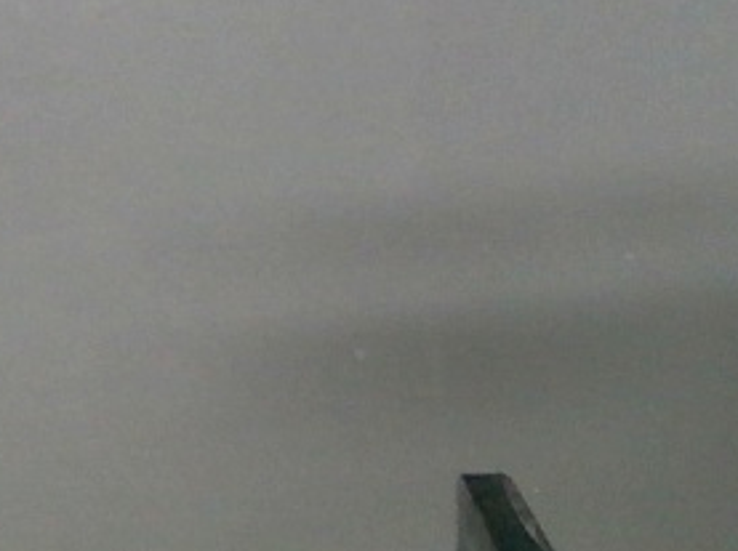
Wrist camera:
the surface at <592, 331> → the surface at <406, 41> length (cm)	19.4
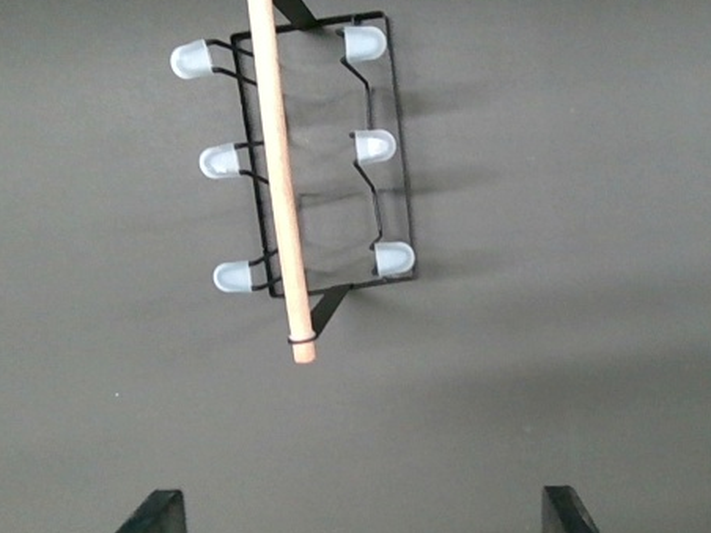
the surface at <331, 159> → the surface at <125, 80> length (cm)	19.1
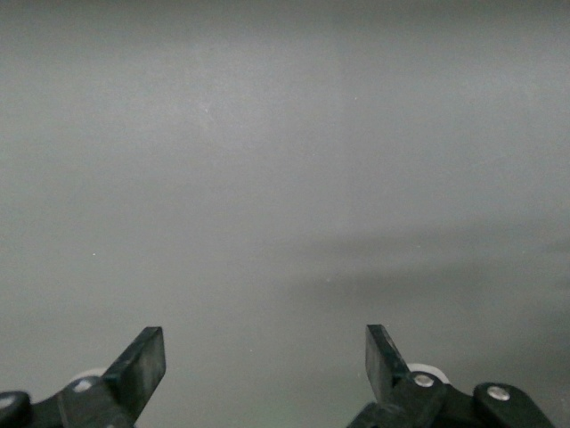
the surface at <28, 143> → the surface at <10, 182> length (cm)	7.2
